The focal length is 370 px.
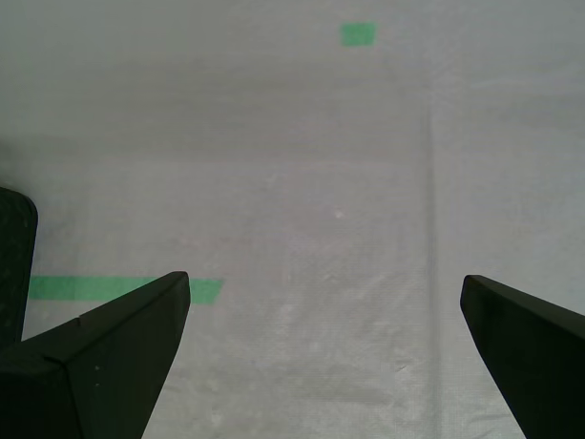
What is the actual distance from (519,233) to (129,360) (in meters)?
0.289

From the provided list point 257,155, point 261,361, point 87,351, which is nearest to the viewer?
point 87,351

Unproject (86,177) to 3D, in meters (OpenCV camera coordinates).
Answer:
(-0.169, -0.035, 0.301)

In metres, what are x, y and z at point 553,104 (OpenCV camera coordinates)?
(0.208, -0.091, 0.288)

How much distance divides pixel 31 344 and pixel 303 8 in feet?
1.057

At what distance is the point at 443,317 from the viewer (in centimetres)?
27.2

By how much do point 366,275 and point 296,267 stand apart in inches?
2.12

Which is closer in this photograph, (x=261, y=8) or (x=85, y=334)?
(x=85, y=334)

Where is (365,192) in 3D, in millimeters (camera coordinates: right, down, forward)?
(57, -21, 287)

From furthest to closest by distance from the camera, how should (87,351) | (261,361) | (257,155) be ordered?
(257,155), (261,361), (87,351)

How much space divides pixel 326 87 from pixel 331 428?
0.861 feet

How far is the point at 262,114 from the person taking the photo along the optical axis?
0.300 meters

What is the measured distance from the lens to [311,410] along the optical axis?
0.879 feet

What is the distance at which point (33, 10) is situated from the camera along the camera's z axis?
1.059ft

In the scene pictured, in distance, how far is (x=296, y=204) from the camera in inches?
11.37

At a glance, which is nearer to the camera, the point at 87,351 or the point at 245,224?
the point at 87,351

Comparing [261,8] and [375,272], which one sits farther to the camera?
[261,8]

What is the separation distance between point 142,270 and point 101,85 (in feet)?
0.528

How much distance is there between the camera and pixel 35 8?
323 mm

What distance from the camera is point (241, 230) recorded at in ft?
0.946

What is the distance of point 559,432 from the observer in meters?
0.072

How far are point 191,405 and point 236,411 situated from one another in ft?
0.112

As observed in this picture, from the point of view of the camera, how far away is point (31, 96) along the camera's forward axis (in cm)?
31.3
